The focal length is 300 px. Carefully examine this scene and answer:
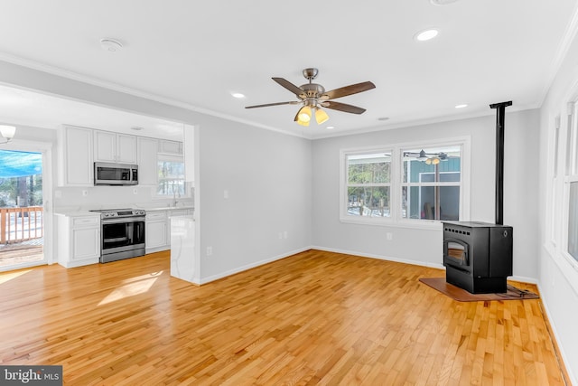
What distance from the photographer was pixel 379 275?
4.43m

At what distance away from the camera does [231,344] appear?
2508 millimetres

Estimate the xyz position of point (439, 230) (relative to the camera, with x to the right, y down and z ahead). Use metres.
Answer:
(2.40, 0.61, 4.74)

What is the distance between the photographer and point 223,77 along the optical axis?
2.95m

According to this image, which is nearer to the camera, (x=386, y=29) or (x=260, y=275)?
(x=386, y=29)

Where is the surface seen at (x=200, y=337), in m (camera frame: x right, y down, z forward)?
(-0.79, 1.28, 2.62)

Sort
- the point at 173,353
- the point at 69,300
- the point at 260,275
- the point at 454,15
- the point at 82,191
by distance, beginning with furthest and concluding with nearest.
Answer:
1. the point at 82,191
2. the point at 260,275
3. the point at 69,300
4. the point at 173,353
5. the point at 454,15

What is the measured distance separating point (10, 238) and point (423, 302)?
6587 mm

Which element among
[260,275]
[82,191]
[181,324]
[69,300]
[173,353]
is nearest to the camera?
[173,353]

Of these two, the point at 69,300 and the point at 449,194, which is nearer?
the point at 69,300

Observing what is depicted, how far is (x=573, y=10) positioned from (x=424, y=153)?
3.18m

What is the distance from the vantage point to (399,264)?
5.02 meters

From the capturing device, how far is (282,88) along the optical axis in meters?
3.19

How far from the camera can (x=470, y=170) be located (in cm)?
443

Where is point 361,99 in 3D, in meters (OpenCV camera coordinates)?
(0.90, -1.15, 3.66)

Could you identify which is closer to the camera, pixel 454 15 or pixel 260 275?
pixel 454 15

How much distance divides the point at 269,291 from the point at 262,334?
110 centimetres

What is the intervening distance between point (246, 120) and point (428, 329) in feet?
12.0

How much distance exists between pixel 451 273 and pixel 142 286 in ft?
13.6

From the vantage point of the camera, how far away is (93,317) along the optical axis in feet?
9.91

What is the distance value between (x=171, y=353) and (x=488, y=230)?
3.65 metres

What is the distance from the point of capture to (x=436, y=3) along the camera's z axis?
175cm

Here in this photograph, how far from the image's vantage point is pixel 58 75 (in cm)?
276
